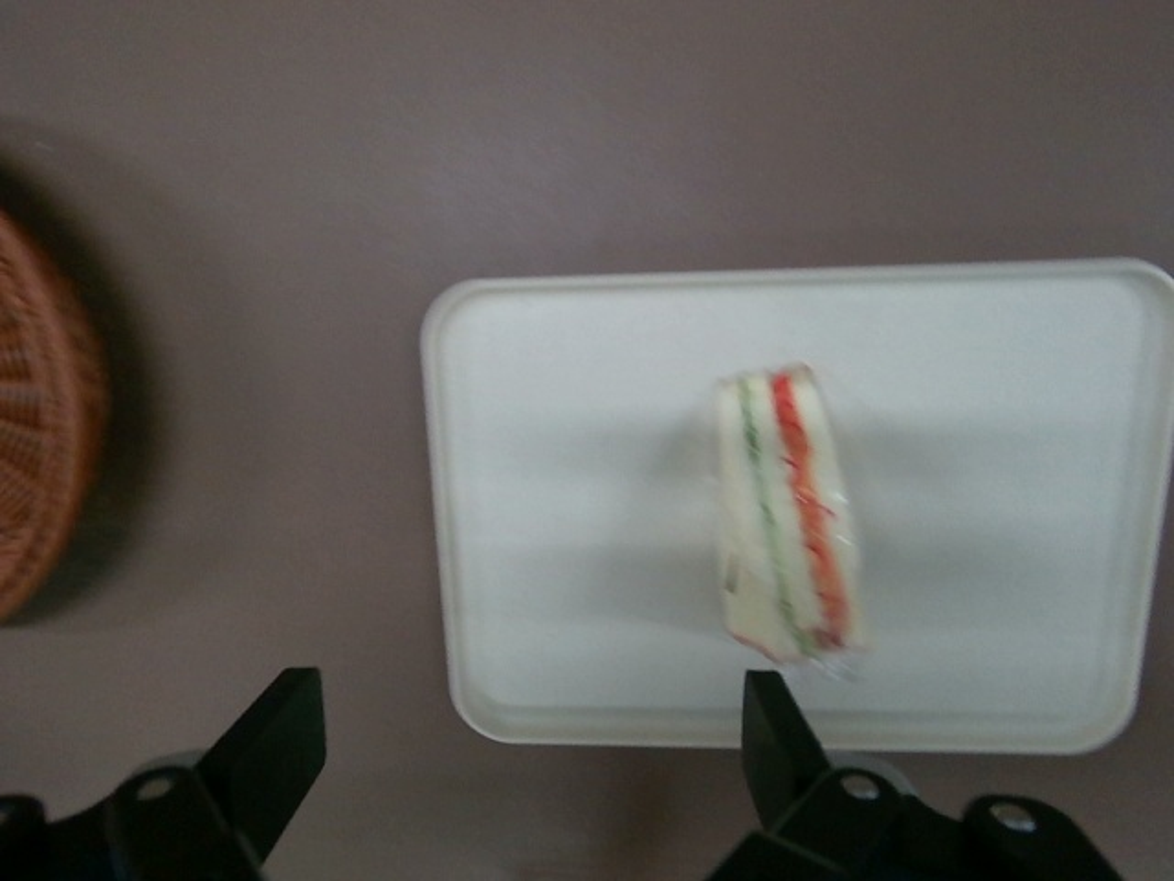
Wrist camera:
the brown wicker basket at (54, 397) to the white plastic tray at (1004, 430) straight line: 0.477m
